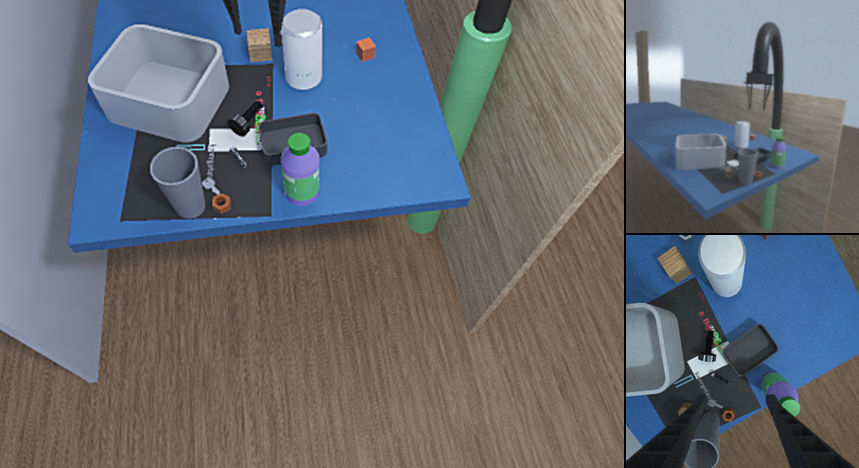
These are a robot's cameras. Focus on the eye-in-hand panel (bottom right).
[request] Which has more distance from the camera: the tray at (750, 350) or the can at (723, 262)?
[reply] tray
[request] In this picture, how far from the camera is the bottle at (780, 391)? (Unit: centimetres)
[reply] 26
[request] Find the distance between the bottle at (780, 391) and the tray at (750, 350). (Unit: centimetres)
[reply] 12
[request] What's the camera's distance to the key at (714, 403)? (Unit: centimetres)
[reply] 35
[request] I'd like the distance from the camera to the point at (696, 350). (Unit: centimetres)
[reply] 34
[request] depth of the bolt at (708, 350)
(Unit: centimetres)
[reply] 31
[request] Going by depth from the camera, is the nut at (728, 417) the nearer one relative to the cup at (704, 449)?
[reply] no
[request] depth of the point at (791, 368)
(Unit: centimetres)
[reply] 36
